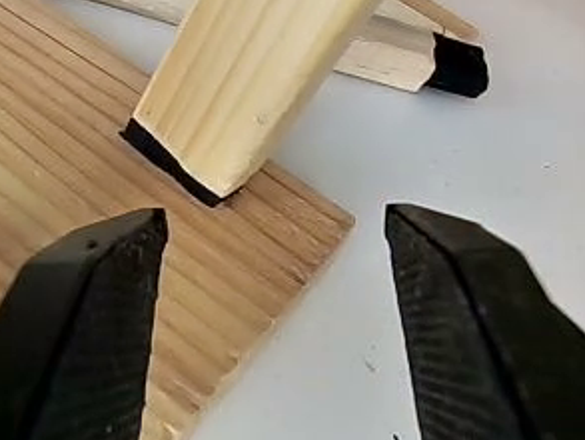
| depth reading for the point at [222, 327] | 17.5 cm |
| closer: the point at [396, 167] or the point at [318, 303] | the point at [318, 303] |
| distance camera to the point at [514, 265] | 7.4 cm |
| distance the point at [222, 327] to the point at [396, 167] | 11.2 cm |
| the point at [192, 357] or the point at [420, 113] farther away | the point at [420, 113] |
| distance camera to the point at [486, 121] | 30.1 cm |
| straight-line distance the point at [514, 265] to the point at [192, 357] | 11.1 cm |
